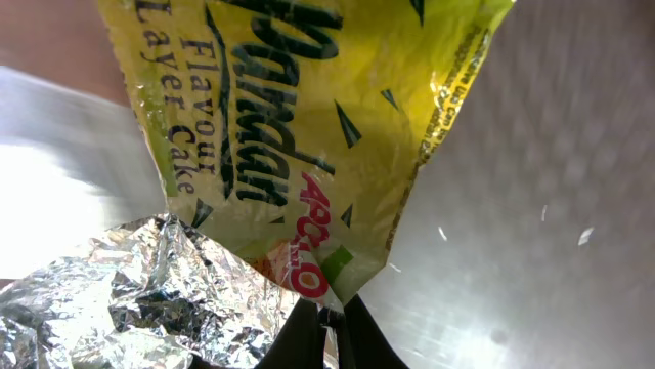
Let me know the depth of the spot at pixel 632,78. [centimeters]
The spot at pixel 632,78 sits about 17.9 cm away.
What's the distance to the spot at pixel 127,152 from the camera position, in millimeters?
It's 219 mm away.
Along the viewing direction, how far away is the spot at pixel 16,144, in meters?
The spot at pixel 16,144 sits about 0.228 m away.
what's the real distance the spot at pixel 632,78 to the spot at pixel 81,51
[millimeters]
That's roughly 333 mm.
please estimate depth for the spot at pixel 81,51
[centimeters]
21.8 cm.
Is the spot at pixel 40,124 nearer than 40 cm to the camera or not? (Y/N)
Y
